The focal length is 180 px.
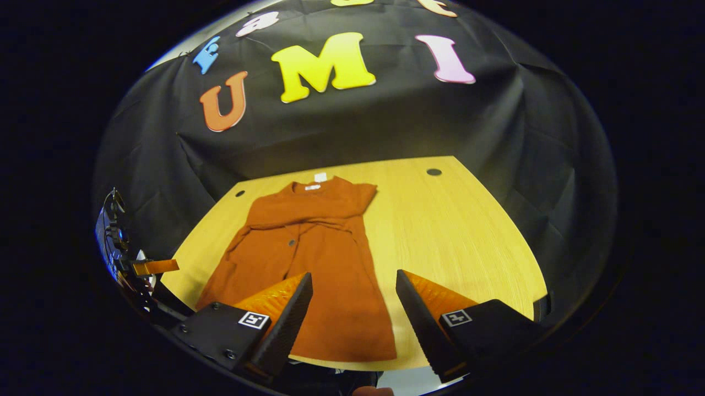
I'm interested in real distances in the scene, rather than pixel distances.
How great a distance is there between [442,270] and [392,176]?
425 millimetres

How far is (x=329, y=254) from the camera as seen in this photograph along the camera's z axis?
0.375 metres

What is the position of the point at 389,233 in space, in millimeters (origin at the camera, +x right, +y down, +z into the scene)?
(84, 81, 400)

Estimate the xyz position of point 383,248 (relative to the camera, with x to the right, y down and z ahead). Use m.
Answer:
(0.065, 0.111, 0.367)

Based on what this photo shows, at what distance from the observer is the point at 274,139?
2.185 ft

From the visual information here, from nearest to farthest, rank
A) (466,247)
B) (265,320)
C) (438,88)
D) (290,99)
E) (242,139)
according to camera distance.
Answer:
(265,320), (466,247), (438,88), (290,99), (242,139)

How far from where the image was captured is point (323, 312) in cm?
25.6

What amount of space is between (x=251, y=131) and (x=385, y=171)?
2.021 feet

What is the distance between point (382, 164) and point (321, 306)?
62.5 cm

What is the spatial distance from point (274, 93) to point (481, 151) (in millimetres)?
923

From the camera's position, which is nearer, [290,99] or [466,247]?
[466,247]

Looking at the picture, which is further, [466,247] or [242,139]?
[242,139]

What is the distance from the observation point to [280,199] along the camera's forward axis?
1.937 ft

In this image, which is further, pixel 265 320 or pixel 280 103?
pixel 280 103

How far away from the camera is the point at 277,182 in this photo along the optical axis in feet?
2.484

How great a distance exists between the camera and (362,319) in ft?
0.774

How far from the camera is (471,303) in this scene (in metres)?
0.077

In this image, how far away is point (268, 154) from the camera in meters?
0.722

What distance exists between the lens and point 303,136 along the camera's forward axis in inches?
25.96

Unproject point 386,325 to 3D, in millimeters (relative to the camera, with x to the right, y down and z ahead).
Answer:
(55, 228, 219)

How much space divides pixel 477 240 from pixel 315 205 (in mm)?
441

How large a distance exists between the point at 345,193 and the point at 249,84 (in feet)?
2.213

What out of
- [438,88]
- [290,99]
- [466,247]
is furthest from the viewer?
[290,99]
